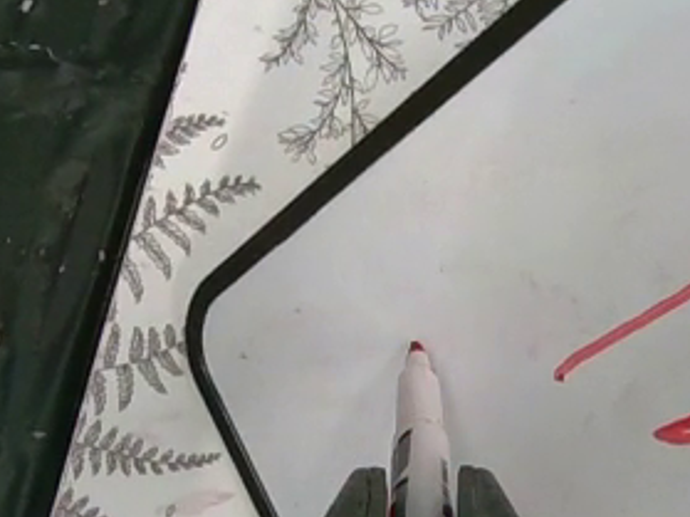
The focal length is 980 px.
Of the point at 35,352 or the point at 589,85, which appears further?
the point at 35,352

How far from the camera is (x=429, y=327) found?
198 millimetres

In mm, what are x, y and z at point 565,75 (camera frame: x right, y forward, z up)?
(39, 173, 32)

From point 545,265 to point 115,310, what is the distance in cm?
12.3

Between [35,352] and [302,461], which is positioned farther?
[35,352]

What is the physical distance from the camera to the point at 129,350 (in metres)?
0.253

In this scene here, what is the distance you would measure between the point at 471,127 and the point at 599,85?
0.092 feet

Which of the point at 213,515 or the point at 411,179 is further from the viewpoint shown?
the point at 213,515

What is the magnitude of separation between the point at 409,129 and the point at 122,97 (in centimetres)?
10.3

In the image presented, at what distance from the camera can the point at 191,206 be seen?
261 mm

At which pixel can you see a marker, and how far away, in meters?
(419, 416), 0.167 meters

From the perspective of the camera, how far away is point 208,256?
258mm

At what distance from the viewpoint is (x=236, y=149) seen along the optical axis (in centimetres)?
26.4

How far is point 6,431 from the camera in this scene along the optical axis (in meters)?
0.252

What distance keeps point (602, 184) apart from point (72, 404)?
150mm

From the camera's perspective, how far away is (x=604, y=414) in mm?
172

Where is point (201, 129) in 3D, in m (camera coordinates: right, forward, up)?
(-0.037, 0.266, 0.033)

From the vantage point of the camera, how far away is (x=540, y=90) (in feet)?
0.580
